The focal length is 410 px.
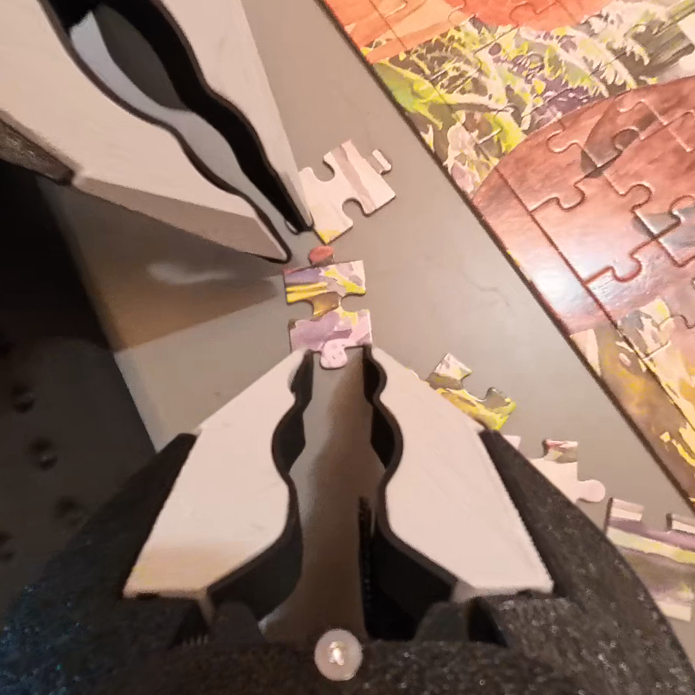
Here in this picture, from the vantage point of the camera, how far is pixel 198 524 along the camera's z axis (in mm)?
69

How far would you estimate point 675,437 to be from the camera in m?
0.14

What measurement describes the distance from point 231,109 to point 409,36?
109mm

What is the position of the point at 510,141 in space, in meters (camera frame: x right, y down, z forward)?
(0.064, -0.079, 0.173)

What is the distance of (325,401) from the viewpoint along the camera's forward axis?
15.3 centimetres

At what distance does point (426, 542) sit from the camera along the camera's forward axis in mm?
66

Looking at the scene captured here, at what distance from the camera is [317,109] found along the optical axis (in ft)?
0.59

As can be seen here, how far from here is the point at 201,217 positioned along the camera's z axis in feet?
0.40

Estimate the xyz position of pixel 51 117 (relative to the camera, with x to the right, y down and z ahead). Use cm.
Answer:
(-6.3, -4.8, 9.4)

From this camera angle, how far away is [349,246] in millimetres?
167

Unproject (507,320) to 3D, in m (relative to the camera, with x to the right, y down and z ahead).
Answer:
(0.061, -0.008, 0.159)

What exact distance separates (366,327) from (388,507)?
0.09 metres

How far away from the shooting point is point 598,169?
0.17m

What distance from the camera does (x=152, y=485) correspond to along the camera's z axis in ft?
0.26

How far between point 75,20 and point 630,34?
0.20m
